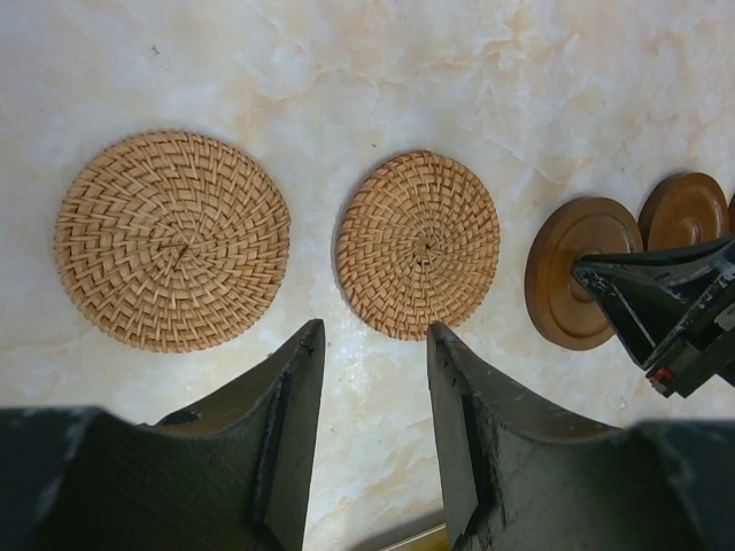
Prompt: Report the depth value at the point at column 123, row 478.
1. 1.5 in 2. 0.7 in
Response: 1

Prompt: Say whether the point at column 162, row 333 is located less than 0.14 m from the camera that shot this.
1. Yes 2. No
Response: 2

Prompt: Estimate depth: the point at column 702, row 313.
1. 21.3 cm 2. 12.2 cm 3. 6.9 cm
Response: 1

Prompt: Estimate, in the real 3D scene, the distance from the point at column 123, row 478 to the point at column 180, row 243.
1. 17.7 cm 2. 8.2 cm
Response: 1

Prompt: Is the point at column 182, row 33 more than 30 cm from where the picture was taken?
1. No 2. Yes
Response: 1

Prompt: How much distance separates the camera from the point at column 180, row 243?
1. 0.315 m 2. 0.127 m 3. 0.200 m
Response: 3

